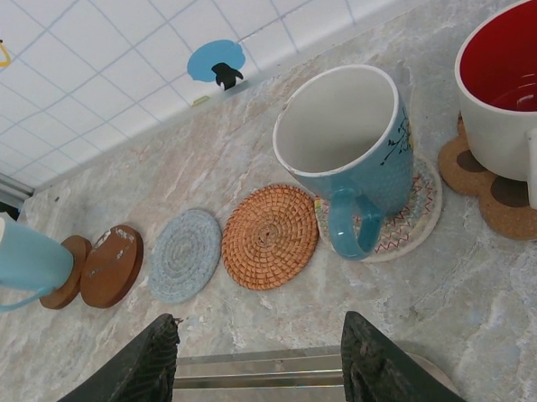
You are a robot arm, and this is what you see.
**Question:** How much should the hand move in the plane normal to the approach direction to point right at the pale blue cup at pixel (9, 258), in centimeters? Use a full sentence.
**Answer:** To line the gripper up with the pale blue cup at pixel (9, 258) in its own frame, it should move 29.9 centimeters to the left and 17.2 centimeters down.

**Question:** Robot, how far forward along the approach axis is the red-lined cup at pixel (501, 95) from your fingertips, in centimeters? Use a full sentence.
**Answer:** The along-axis distance from the fingertips to the red-lined cup at pixel (501, 95) works out to 19.8 centimeters.

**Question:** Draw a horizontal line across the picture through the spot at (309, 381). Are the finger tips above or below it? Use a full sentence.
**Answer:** The finger tips appear above the spot at (309, 381) in the picture.

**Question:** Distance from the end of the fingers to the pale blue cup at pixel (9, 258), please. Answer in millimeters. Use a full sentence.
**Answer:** The pale blue cup at pixel (9, 258) sits 442 millimeters from the gripper's fingertips.

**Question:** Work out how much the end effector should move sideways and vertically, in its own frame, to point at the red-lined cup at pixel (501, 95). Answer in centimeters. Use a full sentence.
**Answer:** The sideways and vertical offset from the gripper's axis to the red-lined cup at pixel (501, 95) is 17.9 centimeters to the right and 3.2 centimeters up.

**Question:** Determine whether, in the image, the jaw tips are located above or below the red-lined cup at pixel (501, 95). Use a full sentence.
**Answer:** The jaw tips appear below the red-lined cup at pixel (501, 95) in the image.

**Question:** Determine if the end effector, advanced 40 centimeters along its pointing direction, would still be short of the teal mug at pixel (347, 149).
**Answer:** No.

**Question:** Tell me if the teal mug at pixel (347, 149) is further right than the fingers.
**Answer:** Yes.

